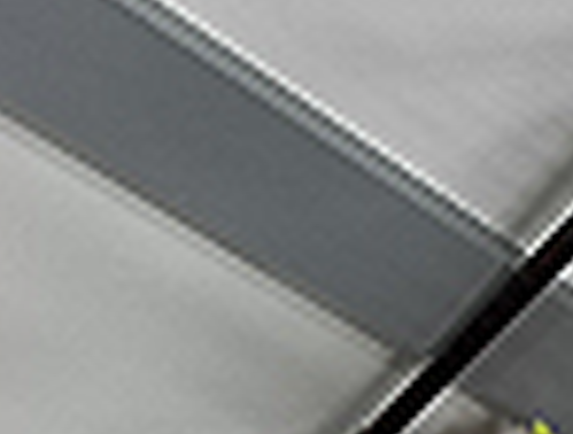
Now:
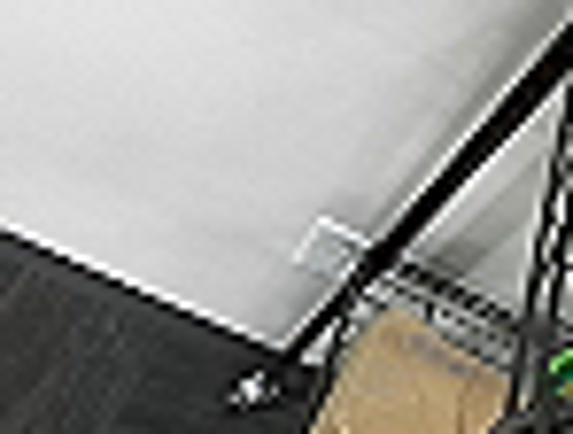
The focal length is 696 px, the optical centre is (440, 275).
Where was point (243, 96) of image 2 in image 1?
out of view
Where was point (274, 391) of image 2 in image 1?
out of view
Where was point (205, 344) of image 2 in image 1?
out of view
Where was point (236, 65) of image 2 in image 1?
out of view
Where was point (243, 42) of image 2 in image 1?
out of view
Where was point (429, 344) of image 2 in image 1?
out of view
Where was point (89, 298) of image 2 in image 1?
out of view
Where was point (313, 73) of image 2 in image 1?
out of view
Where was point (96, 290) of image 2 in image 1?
out of view
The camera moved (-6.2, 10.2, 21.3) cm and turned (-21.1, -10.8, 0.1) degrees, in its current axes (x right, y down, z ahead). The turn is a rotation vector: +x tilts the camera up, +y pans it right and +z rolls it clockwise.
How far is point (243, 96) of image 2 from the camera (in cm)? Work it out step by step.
In image 1: out of view, so can't triangulate
Estimated depth: about 65.9 cm
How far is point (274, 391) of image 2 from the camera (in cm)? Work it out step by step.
In image 1: out of view, so can't triangulate
Estimated depth: about 101.9 cm
